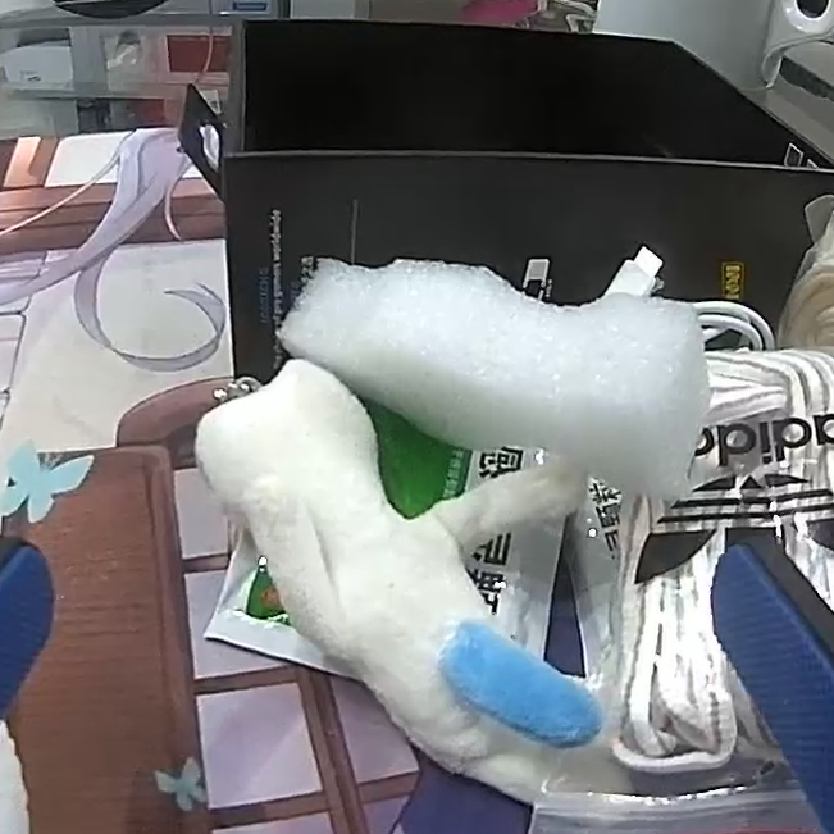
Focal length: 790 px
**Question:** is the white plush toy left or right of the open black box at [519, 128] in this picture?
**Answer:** left

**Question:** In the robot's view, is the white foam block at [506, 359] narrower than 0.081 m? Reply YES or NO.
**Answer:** YES

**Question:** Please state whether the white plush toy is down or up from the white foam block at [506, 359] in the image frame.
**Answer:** down

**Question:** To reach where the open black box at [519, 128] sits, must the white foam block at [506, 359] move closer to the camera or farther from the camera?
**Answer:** farther

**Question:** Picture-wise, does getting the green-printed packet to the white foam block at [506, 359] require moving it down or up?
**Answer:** up

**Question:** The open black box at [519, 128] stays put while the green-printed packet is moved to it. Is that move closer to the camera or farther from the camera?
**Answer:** farther

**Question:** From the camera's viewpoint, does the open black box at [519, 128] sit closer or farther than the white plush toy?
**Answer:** farther

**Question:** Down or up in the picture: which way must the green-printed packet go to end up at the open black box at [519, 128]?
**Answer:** up

